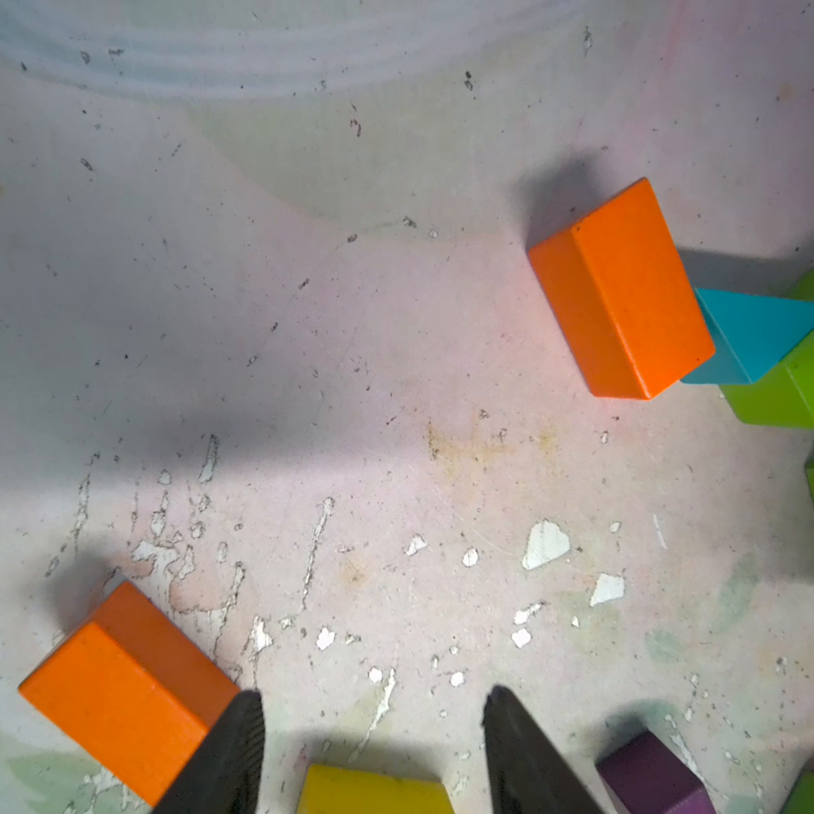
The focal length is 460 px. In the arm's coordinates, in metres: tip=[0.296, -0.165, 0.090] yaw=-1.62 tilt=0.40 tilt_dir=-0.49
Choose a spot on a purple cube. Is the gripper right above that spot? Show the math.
Purple cube: at (650, 784)
Where the gripper would land: (338, 547)
Error right in the picture ≈ 0.123 m
Error up in the picture ≈ -0.094 m
Picture right, in the arm's axes = (cos(yaw), sin(yaw)) = (cos(-1.62), sin(-1.62)) = (-0.049, -0.999)
Picture up, in the arm's axes = (-sin(yaw), cos(yaw)) = (0.999, -0.049)
Move = error right · picture right + error up · picture up = 0.123 · (-0.049, -0.999) + (-0.094) · (0.999, -0.049) = (-0.100, -0.118) m
New position = tip + move = (0.296, -0.165) + (-0.100, -0.118) = (0.196, -0.283) m
Distance to move = √((-0.100)² + (-0.118)²) = 0.155 m
Lined up (within 0.02 m)? 0.155 ≥ 0.02, so no
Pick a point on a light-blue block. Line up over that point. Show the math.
Light-blue block: at (759, 329)
Where the gripper would land: (338, 547)
Error right in the picture ≈ 0.141 m
Error up in the picture ≈ 0.074 m
Picture right, in the arm's axes = (cos(yaw), sin(yaw)) = (cos(-1.62), sin(-1.62)) = (-0.049, -0.999)
Picture up, in the arm's axes = (-sin(yaw), cos(yaw)) = (0.999, -0.049)
Move = error right · picture right + error up · picture up = 0.141 · (-0.049, -0.999) + 0.074 · (0.999, -0.049) = (0.067, -0.144) m
New position = tip + move = (0.296, -0.165) + (0.067, -0.144) = (0.363, -0.309) m
Distance to move = √(0.067² + (-0.144)²) = 0.159 m
Lined up before moving (within 0.02 m)? 0.159 ≥ 0.02, so no
